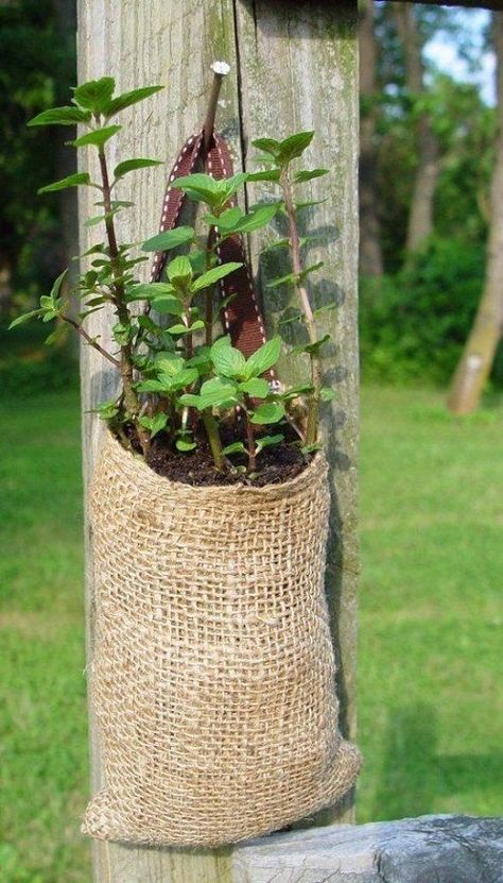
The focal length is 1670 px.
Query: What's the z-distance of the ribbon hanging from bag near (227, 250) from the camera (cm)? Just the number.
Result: 86.2
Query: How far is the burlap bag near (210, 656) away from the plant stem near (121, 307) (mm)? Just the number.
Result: 176
